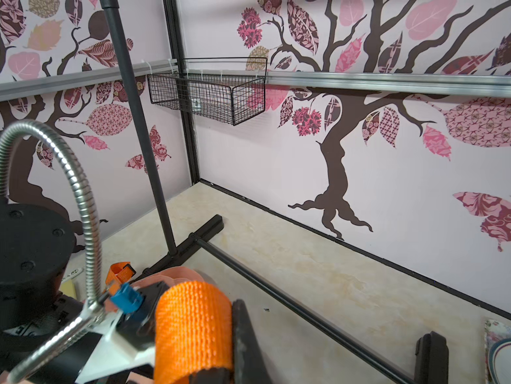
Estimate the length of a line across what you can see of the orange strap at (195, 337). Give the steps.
True size: about 2.7 cm
Edge pixels: (155, 337), (231, 337)
Size in the image = 231 - 155 = 76 px
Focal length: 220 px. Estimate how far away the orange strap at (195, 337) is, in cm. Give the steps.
Depth = focal length * true size / size in the image = 220 * 2.7 / 76 = 7.8 cm
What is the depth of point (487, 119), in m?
0.416
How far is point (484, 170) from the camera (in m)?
0.447
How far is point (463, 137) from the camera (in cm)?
44.6
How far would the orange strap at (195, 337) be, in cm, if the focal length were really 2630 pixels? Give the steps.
Depth = focal length * true size / size in the image = 2630 * 2.7 / 76 = 93.4 cm
